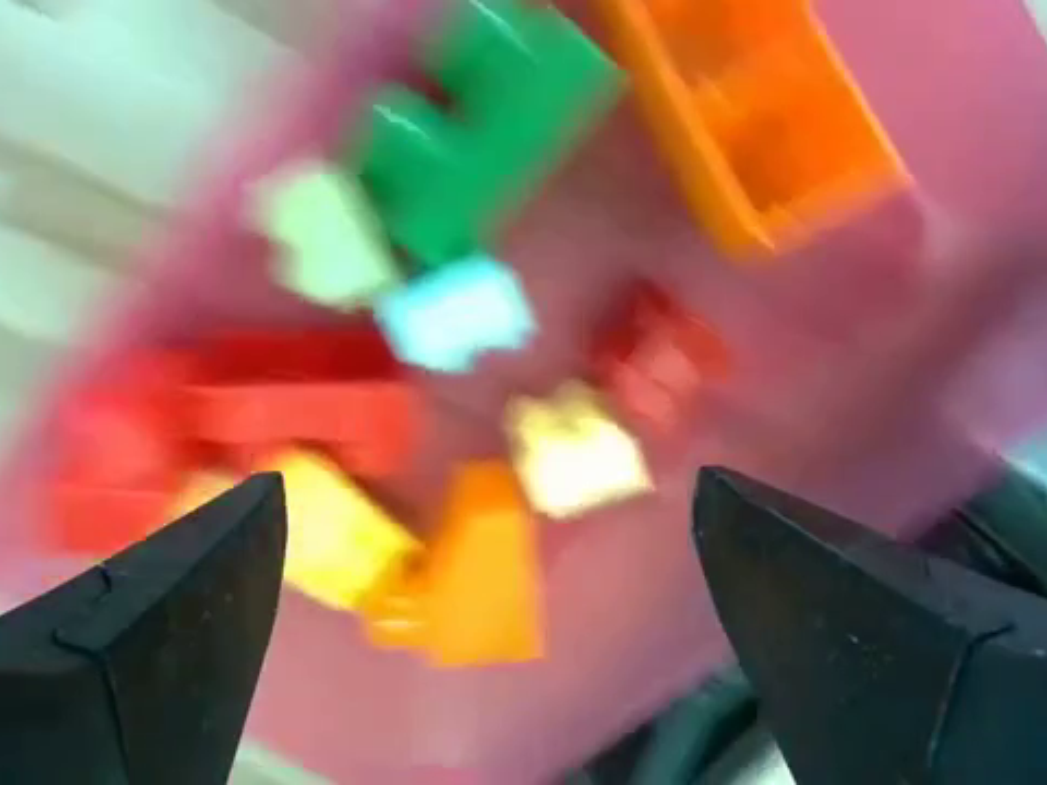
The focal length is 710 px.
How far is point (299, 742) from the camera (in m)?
0.306
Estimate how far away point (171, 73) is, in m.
0.184
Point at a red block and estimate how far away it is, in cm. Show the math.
Position in the image: (657, 349)
Edge pixels: (610, 399), (692, 317)
Size in the image = sqrt((692 - 610)^2 + (399 - 317)^2) = 116 px
True size: about 3.2 cm
Distance = focal length * true size / size in the image = 710 * 3.2 / 116 = 19.6 cm
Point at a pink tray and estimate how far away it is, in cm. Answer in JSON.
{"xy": [925, 334], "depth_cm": 22.9}
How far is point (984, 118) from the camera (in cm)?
19.9
